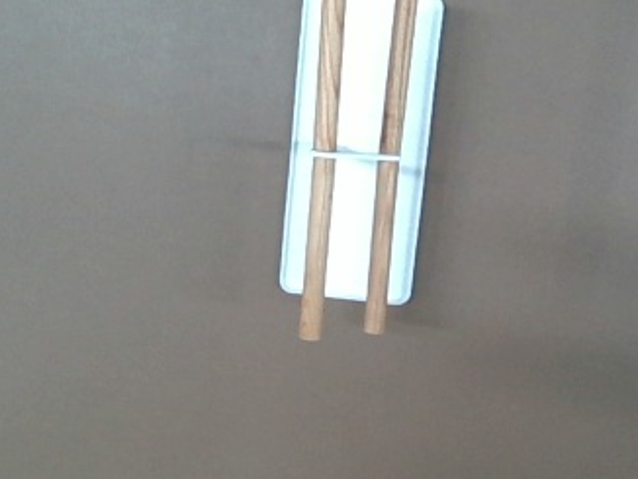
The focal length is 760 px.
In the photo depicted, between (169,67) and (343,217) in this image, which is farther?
(169,67)

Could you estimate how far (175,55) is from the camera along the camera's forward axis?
0.61 meters

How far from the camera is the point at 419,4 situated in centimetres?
56.8

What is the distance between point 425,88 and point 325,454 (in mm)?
314

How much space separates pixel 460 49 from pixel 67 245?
35.4 cm

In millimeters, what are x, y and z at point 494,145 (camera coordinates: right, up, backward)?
(138, 74, -590)

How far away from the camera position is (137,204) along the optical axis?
627 millimetres

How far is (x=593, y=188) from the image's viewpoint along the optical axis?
0.59m

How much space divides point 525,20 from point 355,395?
33.0 centimetres

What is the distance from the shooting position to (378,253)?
0.52 metres

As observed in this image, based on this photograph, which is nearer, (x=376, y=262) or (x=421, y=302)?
(x=376, y=262)

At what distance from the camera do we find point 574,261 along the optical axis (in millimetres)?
597

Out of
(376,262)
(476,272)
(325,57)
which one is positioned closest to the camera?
(325,57)

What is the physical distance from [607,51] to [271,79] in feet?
0.86

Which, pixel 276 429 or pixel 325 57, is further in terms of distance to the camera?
pixel 276 429

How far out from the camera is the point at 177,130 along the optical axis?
2.016ft

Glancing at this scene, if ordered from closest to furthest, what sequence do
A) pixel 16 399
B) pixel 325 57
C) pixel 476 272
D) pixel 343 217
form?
1. pixel 325 57
2. pixel 343 217
3. pixel 476 272
4. pixel 16 399

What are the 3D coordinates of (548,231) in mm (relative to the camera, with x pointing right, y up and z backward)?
(184, 6, -596)

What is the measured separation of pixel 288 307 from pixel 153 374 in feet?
0.42

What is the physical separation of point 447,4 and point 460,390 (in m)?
0.31

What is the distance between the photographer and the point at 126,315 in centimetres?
64.2

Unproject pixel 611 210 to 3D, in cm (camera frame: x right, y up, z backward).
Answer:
(23.3, 2.3, -58.8)

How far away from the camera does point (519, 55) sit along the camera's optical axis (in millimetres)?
578
